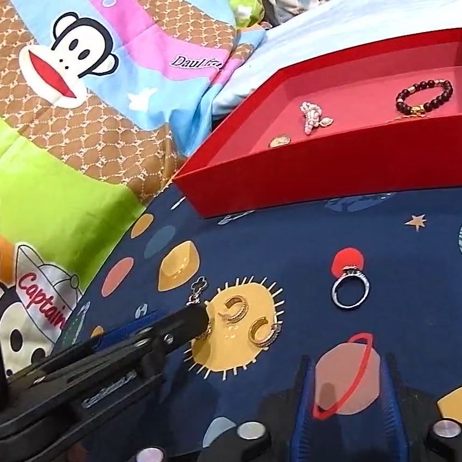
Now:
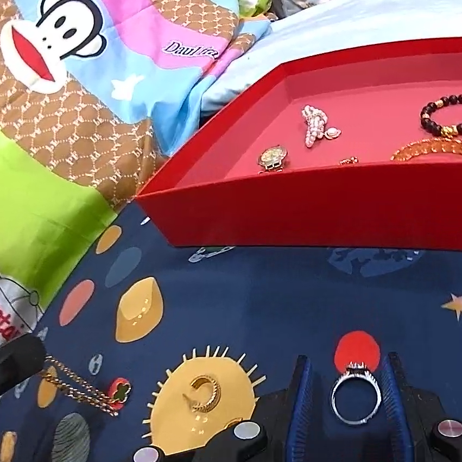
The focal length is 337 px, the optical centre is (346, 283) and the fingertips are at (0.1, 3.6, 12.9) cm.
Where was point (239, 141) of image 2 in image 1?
[252, 134]
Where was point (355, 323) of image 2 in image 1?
[346, 243]
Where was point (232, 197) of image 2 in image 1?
[252, 168]
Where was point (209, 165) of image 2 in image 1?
[228, 154]
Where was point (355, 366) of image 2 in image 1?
[349, 268]
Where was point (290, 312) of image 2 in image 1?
[299, 245]
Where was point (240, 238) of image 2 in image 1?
[258, 203]
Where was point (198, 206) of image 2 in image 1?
[225, 182]
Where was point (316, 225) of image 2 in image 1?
[314, 181]
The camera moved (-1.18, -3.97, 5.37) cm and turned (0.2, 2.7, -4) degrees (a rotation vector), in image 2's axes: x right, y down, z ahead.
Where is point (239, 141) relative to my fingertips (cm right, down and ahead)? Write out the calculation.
Match in image 1: (252, 134)
Lens distortion: too large to triangulate
Depth ≈ 27.1 cm
Right of the camera ≈ -9.5 cm
Down from the camera ≈ -12.7 cm
Offset = (right, down, depth) - fingertips = (-9.5, -12.7, 27.1) - (0.1, 3.6, 12.9) = (-9.6, -16.3, 14.2) cm
Between the fingers? no
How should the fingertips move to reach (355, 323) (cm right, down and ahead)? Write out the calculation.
Match in image 1: (346, 243)
Lens distortion: small
Corrected for the turn = (346, 243) rotated by (-0.2, -2.7, 4) degrees = (333, 244)
Parallax in y = 244 - 323 = -79 px
Pixels from centre = 244 - 283 = -39 px
Depth = (focal length · move down - pixels from centre · move ahead) / parallax = (337 · (-3.97) - (-39) · 5.37) / (-79) = (-1337.89 - (-209.43)) / (-79) = -1128.46 / (-79) = 14.3 cm
Right of the camera = (x - centre x) · depth / focal length = (355 - 346) · 14.3 / 337 = 0.4 cm
Down from the camera = (y - centre y) · depth / focal length = (323 - 283) · 14.3 / 337 = 1.7 cm
Offset = (right, down, depth) - fingertips = (0.4, 1.7, 14.3) - (0.1, 3.6, 12.9) = (0.3, -1.9, 1.4) cm
Between the fingers? no
